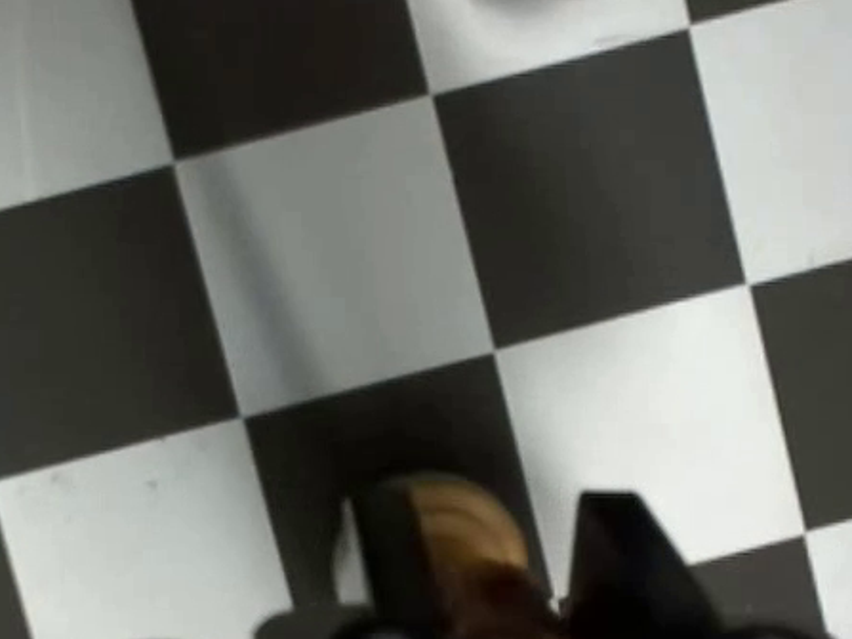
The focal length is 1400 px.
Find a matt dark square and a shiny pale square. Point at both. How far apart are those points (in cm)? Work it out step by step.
Matt dark square: at (330, 445), depth ≈ 21.5 cm
Shiny pale square: at (656, 418), depth ≈ 21.6 cm
Offset across the image ≈ 5.0 cm
Depth offset = 21.6 − 21.5 = 0.1 cm
Straight-line distance = √(offset across the image² + depth offset²) = √(5.0² + 0.1²) = 5.0 cm
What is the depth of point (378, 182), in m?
0.211
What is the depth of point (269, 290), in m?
0.212
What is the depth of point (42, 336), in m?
0.212
